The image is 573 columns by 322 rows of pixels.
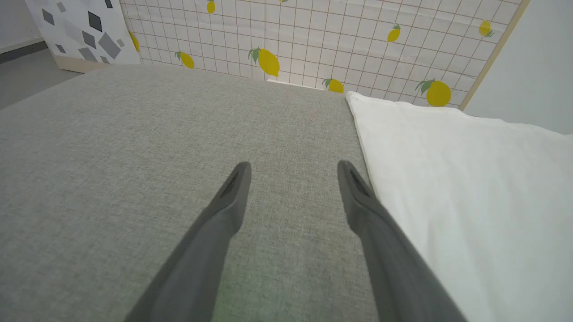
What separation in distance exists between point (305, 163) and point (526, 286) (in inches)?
6.10

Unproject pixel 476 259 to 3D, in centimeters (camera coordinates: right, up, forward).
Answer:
(11.6, -6.4, 12.9)

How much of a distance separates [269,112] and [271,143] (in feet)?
0.186

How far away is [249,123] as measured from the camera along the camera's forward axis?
222mm

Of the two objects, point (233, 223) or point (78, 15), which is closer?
point (233, 223)

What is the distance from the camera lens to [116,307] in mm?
101

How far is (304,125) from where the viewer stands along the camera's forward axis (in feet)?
0.733

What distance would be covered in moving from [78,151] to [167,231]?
122mm

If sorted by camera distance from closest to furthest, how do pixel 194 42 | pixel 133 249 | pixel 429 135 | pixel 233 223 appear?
pixel 233 223 → pixel 133 249 → pixel 429 135 → pixel 194 42

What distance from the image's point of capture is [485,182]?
179mm

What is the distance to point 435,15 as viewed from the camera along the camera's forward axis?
1.884 feet

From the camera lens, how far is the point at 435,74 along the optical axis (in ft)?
2.167

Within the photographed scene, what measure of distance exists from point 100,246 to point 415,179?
0.218m

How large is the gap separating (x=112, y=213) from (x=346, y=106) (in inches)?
9.53

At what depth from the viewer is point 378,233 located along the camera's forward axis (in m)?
0.072

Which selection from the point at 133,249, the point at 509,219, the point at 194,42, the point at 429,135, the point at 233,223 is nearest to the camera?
the point at 233,223

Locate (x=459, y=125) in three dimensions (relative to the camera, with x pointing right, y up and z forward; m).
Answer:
(0.201, 0.032, 0.250)

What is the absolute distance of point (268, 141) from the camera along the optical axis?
0.201 m

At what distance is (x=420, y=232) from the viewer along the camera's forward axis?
140 millimetres

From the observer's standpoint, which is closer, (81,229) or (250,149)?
(81,229)

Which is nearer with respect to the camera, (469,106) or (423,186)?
(423,186)

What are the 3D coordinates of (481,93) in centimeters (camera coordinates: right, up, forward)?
(73.2, 22.5, 80.2)

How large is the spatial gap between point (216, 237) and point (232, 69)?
839 mm
